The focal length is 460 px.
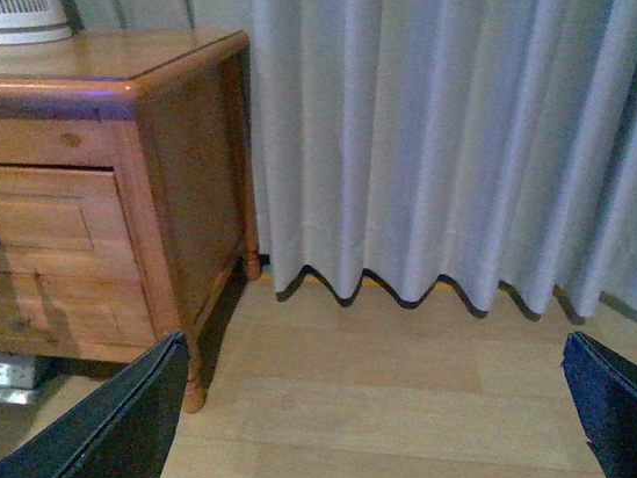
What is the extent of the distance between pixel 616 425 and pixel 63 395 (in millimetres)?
874

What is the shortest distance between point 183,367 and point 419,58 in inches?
28.21

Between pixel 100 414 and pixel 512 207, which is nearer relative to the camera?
pixel 100 414

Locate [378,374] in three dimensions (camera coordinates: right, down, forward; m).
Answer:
(0.105, 0.235, 0.795)

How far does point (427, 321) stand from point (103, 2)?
81.8 centimetres

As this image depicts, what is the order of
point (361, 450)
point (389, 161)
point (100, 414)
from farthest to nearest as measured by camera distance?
point (389, 161) → point (361, 450) → point (100, 414)

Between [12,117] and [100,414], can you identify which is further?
[12,117]

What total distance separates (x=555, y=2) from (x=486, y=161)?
255 millimetres

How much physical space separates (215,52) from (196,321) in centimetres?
38.0

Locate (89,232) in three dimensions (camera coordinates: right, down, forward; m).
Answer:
(-0.271, -0.007, 0.556)

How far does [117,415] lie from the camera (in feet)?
0.245

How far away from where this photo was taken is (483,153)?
2.589ft

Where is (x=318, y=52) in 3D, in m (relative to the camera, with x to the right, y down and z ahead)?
(0.000, -0.297, 0.740)

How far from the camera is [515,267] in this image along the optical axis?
0.931 m

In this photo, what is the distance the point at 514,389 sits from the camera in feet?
2.486

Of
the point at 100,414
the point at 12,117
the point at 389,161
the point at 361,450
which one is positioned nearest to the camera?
the point at 100,414

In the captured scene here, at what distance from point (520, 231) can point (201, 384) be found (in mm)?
652

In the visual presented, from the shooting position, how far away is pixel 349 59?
2.338 ft

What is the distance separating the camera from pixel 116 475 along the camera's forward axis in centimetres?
7.5

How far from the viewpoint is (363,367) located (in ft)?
2.664

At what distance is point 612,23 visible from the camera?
25.35 inches

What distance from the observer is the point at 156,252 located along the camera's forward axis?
1.847 ft

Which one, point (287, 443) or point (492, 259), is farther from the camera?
point (492, 259)
